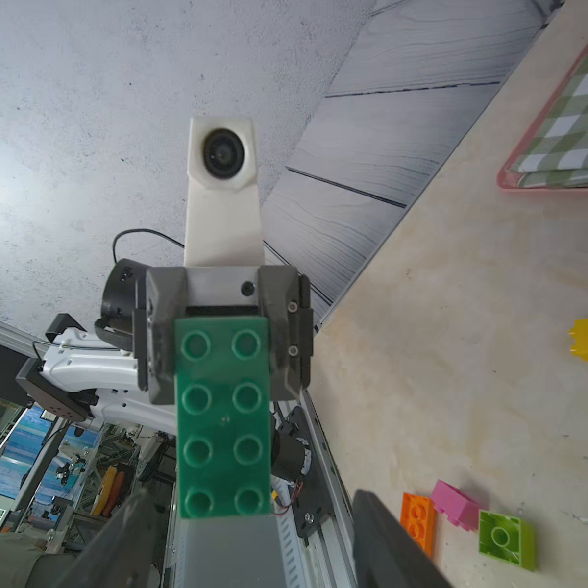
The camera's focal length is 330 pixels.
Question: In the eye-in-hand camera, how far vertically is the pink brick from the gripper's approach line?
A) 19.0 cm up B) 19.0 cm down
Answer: B

